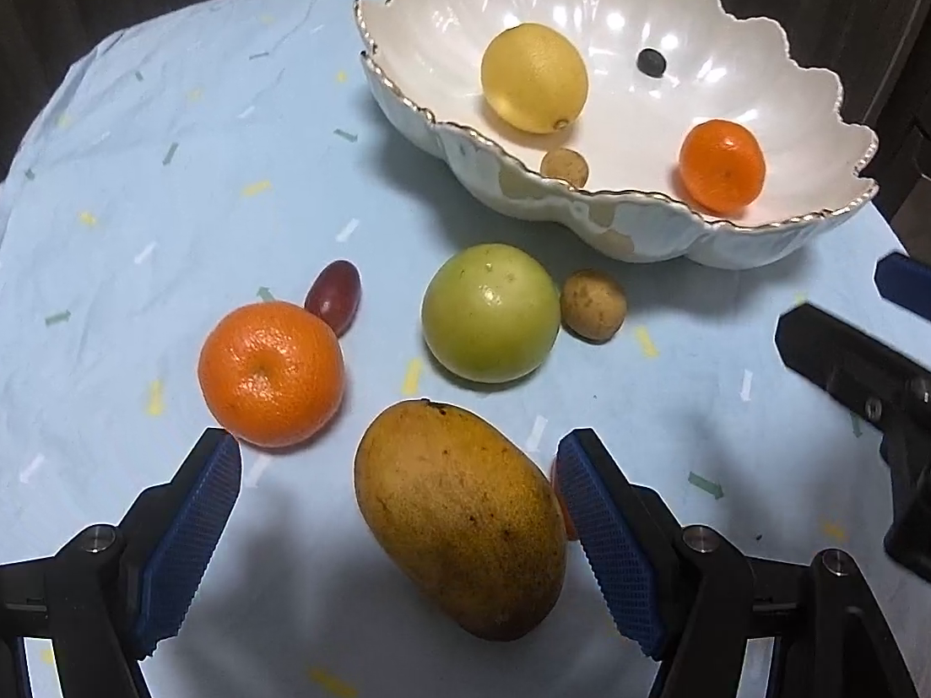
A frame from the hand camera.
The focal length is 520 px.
I need to know which is nearer the camera, the blueberry or the lemon. Format: JSON
Answer:
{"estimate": "lemon"}
I need to know which is nearer the camera, the brown longan or the mango. Format: JSON
Answer:
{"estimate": "mango"}
I need to know which is nearer the camera, the green apple or the red grape. Format: JSON
Answer:
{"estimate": "green apple"}
What is the depth value of the white scalloped bowl, in m? Format: JSON
Answer:
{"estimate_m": 0.147}
Width across the green apple, please. (in m) Format: JSON
Answer:
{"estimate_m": 0.046}
